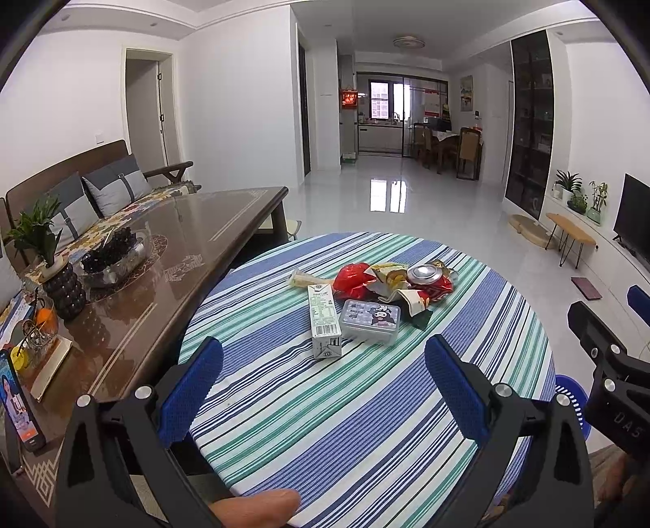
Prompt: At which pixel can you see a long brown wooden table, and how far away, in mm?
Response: [142, 284], 461 millimetres

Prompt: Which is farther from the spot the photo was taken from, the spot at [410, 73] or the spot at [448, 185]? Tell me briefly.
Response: That would be the spot at [410, 73].

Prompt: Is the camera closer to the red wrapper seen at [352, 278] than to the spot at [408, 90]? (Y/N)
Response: Y

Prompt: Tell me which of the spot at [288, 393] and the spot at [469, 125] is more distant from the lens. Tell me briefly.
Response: Probably the spot at [469, 125].

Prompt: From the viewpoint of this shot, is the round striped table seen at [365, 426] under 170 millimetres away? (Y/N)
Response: N

